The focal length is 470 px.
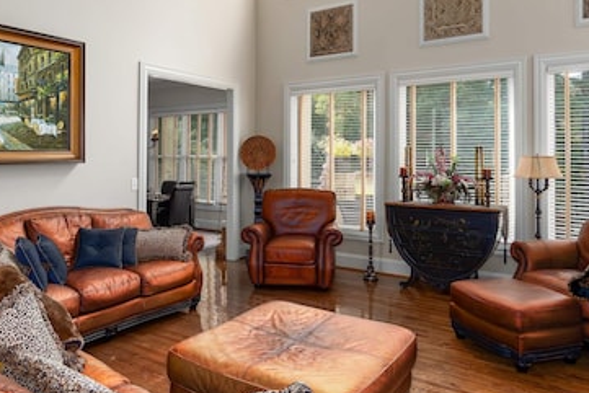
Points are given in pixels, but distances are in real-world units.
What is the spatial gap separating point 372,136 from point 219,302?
2.73m

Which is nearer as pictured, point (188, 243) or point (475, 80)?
point (188, 243)

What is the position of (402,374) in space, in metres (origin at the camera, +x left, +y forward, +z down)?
(-0.52, 2.50, 0.86)

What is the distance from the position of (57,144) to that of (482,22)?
443 cm

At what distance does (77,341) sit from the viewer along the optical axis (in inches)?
86.6

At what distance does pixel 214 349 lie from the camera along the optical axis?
238cm

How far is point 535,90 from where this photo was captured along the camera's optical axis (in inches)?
188

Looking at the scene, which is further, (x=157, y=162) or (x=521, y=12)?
(x=157, y=162)

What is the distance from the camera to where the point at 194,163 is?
8.89 metres

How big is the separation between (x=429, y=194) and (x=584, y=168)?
4.77ft

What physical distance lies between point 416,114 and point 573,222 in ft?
6.13

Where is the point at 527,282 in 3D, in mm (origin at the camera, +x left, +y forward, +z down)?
(-1738, 3780, 619)

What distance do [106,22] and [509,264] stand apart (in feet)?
15.6

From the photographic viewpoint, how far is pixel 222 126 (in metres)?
8.46

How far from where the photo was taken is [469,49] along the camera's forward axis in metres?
5.08

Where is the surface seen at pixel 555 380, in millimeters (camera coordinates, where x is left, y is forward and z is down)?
(-1568, 3141, 1088)

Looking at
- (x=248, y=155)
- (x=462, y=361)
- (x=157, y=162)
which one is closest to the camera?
(x=462, y=361)

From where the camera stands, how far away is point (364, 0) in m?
5.60

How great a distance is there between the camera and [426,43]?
17.2 feet

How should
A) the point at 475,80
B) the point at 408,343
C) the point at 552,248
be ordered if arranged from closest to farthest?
the point at 408,343 → the point at 552,248 → the point at 475,80

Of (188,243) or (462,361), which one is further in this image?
(188,243)

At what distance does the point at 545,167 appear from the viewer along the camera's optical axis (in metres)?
4.44

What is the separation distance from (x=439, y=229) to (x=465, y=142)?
43.4 inches
